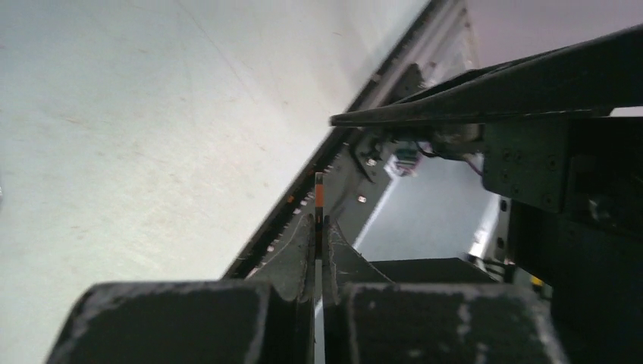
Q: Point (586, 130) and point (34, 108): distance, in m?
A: It's about 0.310 metres.
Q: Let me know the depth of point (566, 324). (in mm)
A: 124 millimetres from the camera.
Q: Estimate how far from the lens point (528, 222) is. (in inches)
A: 6.1 inches from the camera.
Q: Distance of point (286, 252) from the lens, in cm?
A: 9.8 centimetres from the camera.
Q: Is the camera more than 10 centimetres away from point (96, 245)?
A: yes
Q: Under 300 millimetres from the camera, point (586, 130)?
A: yes
